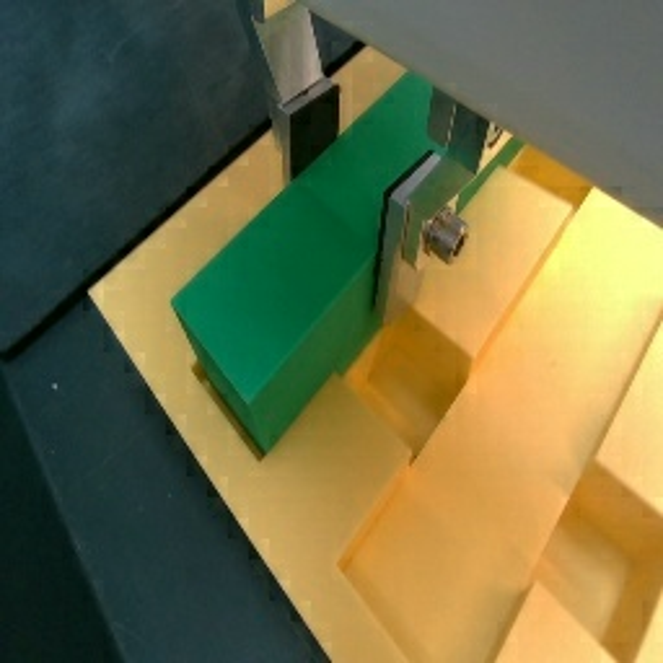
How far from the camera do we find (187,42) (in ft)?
0.864

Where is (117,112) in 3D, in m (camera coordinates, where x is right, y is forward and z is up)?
(-0.126, 0.246, 0.102)

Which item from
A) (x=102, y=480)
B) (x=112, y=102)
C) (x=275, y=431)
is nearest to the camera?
(x=275, y=431)

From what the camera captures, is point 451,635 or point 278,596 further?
point 278,596

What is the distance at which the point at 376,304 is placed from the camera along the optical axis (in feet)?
0.412

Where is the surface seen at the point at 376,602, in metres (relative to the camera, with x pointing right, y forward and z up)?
(0.015, 0.115, -0.057)

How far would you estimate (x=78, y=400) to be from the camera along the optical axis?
0.211m

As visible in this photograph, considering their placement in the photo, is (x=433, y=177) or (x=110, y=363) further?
(x=110, y=363)

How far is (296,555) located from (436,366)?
0.242 feet

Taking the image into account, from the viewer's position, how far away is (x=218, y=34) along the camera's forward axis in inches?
10.73

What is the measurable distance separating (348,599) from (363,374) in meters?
0.068

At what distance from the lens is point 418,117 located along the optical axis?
13.3 centimetres

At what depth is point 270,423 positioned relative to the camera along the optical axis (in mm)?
116

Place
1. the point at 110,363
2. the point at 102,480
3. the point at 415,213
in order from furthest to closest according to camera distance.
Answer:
the point at 110,363 > the point at 102,480 > the point at 415,213

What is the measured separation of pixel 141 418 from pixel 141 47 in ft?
0.573

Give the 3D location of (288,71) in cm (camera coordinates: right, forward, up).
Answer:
(-1.1, 12.5, 6.1)

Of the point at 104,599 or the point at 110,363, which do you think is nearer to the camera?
the point at 104,599

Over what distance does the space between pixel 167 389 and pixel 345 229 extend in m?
0.077

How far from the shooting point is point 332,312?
0.110 meters

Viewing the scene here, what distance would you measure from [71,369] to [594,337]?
24.8cm

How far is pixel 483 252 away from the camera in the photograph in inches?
6.04

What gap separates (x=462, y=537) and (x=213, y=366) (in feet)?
0.266

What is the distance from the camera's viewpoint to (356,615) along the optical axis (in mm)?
105
